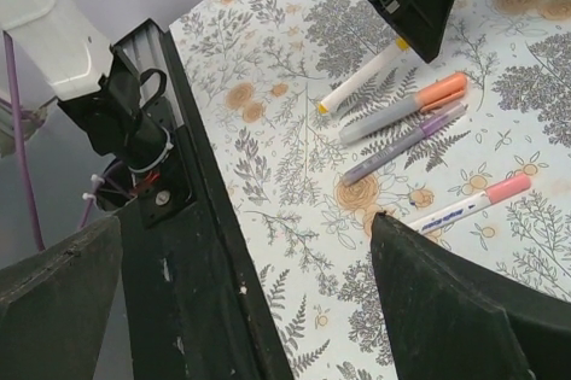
How far is the pink-ended white pen near (518,183) from where the fingertips are? -> around 0.272 metres
What distance along the pointing axis separates the jaws from the orange-capped grey pen near (448,89)? -> around 0.227 metres
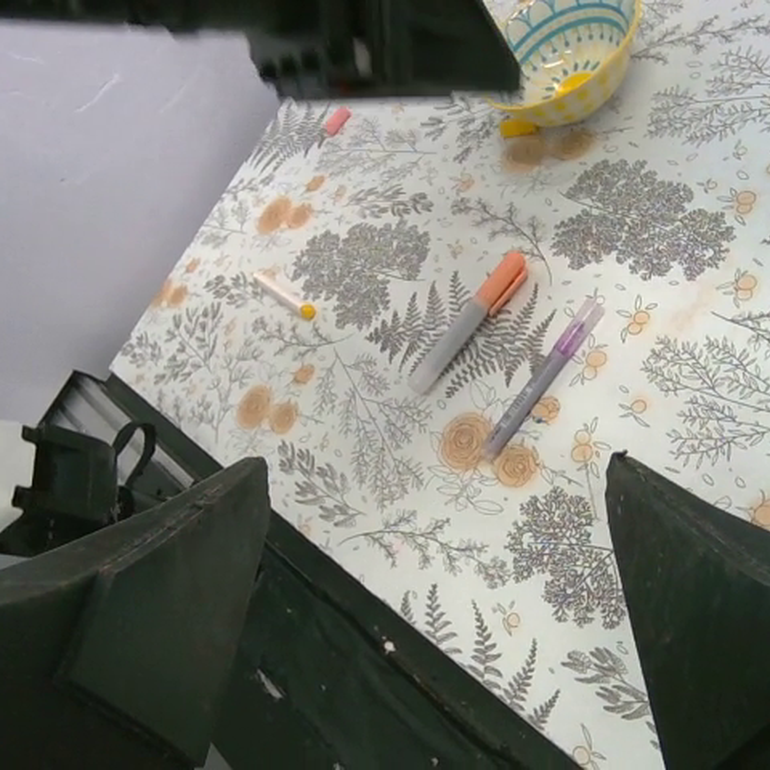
How far is the orange-capped pen near (509,276) from where the fingertips are? -> around 0.297 metres
What distance along the pointing axis separates the jaws from the purple pen near (591,313)? -> around 0.216 metres
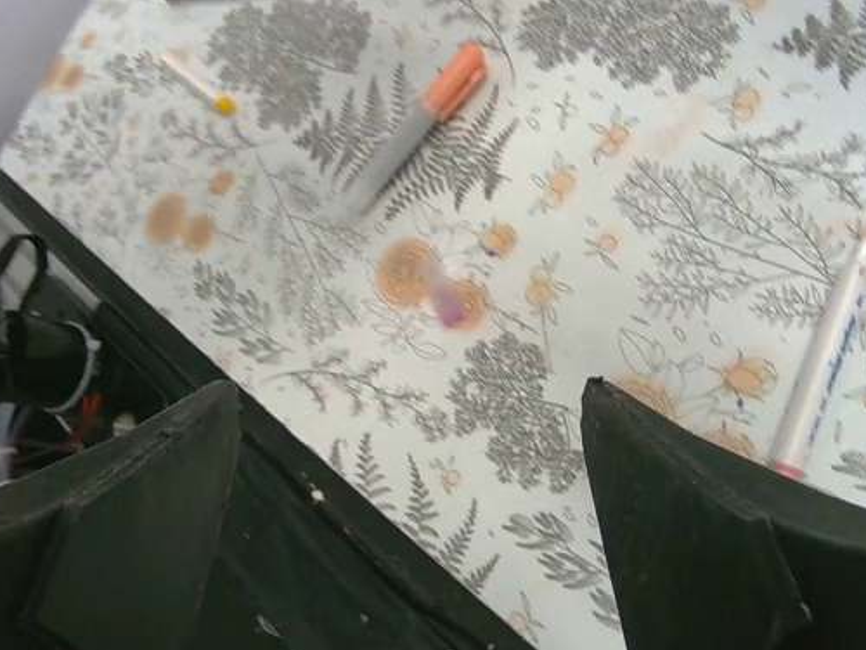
How far is the white pen near (790,449) from where the fingertips are? -> around 0.193 metres
What distance along the pointing axis separates the jaws from the orange cap? -> around 0.265 metres
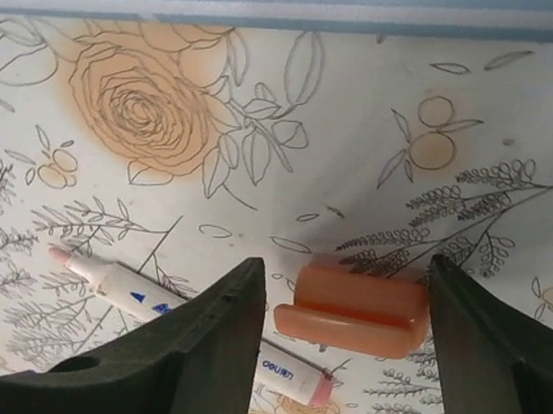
How far is the white pen from where the fingertips are? -> around 0.063 metres
